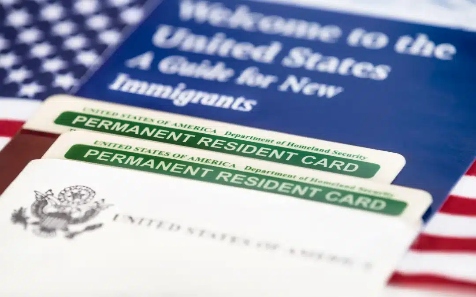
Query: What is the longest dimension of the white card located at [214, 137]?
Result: Roughly 84 mm at its longest.
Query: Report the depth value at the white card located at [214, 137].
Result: It's roughly 203 mm from the lens.
